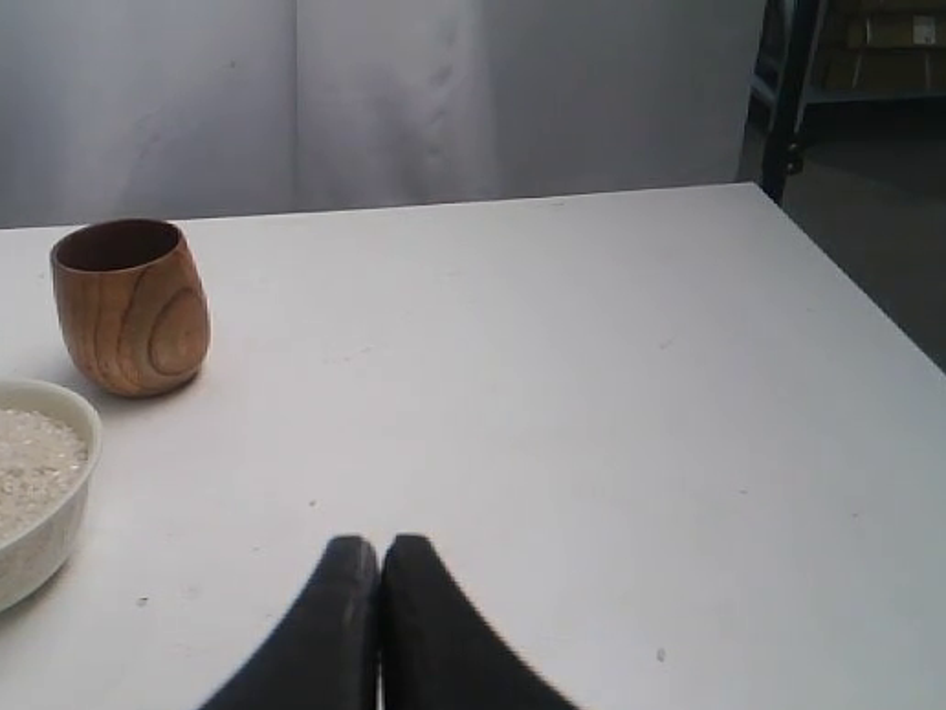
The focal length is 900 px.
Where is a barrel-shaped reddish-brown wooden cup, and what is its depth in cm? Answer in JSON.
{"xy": [131, 305], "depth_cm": 44.8}
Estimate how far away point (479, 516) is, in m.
0.394
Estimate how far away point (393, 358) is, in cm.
50.7
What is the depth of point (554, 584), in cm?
35.9
